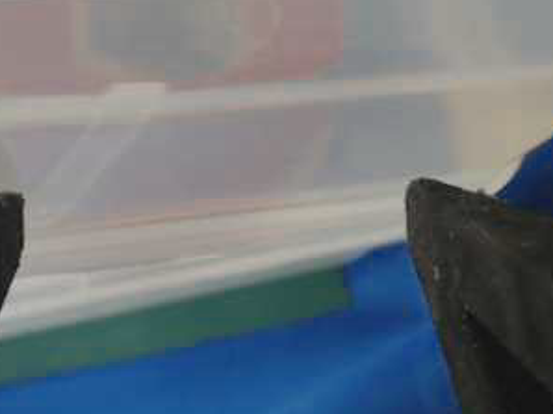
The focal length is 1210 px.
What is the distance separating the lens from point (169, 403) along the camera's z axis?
31.1 centimetres

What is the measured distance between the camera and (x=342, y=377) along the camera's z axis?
0.318 m

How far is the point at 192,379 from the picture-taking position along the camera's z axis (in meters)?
0.314

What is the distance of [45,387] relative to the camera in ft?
1.011

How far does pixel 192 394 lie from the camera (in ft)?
1.026

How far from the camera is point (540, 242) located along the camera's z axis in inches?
4.74

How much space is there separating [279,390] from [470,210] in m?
0.190

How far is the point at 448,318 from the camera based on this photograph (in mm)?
140

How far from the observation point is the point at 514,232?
0.405ft

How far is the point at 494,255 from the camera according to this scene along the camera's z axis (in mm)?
121

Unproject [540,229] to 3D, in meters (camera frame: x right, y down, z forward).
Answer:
(0.027, 0.002, 0.126)

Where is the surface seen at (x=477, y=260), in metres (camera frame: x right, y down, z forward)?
(0.021, 0.006, 0.127)

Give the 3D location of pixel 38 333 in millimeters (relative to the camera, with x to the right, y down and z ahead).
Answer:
(-62, 33, 312)
